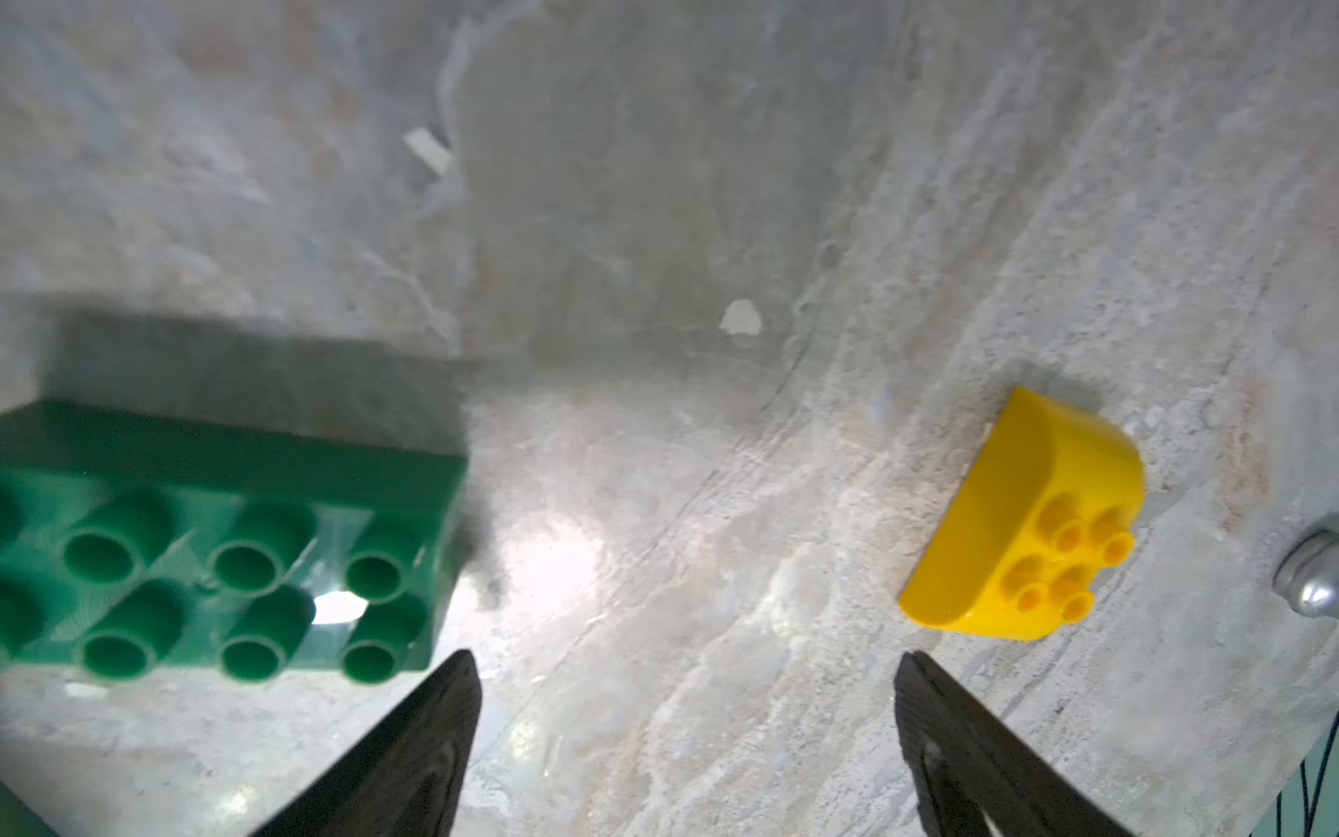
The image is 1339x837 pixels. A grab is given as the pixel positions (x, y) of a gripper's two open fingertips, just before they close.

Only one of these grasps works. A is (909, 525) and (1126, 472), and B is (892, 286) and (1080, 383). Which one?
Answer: A

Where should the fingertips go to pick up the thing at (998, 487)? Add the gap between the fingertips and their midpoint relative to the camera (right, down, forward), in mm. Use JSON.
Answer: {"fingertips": [[958, 642], [1139, 375]], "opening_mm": 85, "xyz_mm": [101, 28, 132]}

